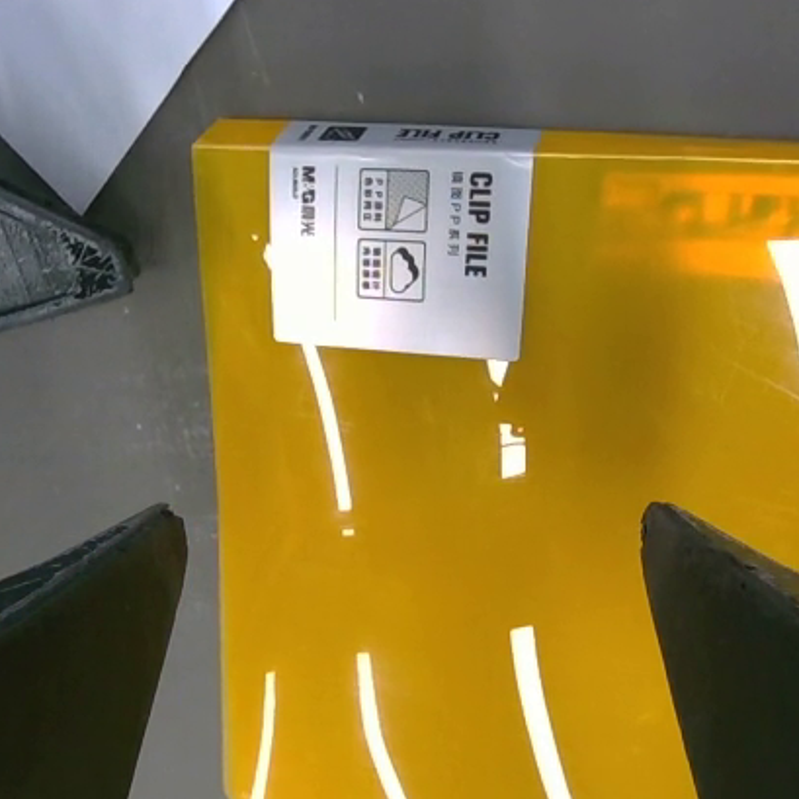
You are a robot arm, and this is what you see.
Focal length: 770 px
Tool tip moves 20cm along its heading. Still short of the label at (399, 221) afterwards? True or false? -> False.
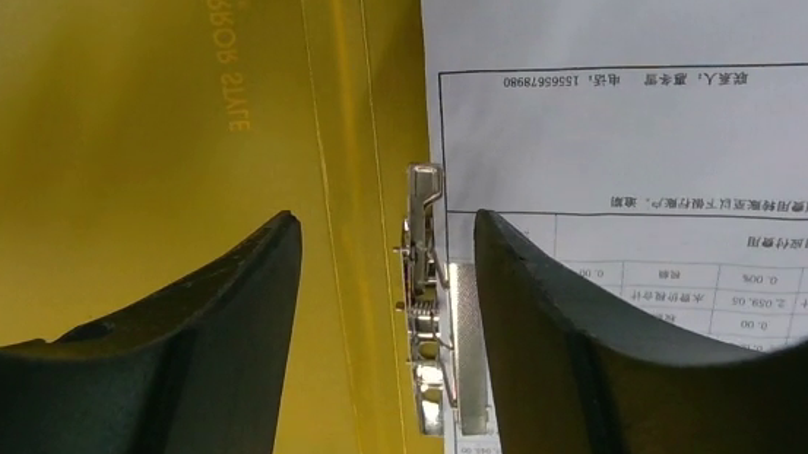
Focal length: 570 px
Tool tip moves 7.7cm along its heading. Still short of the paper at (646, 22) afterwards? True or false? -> False.
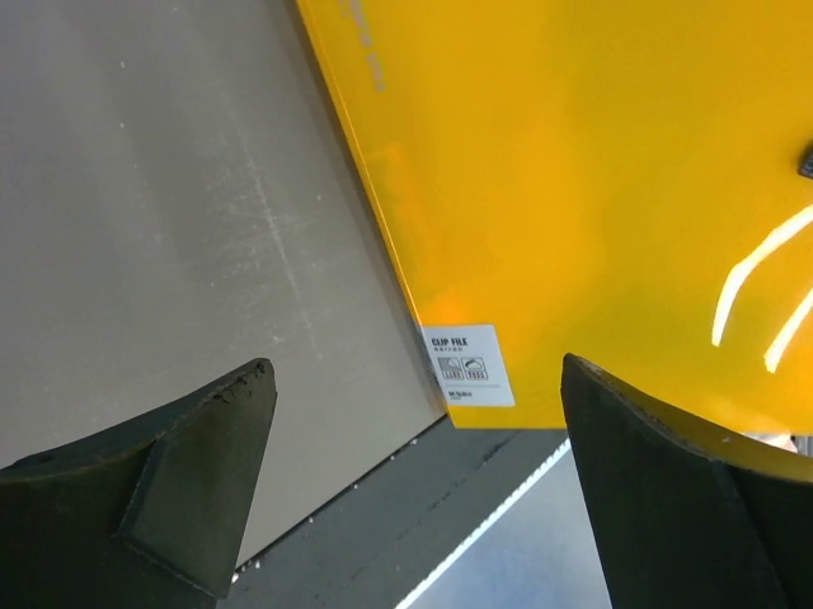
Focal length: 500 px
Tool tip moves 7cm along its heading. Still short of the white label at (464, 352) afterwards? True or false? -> True.
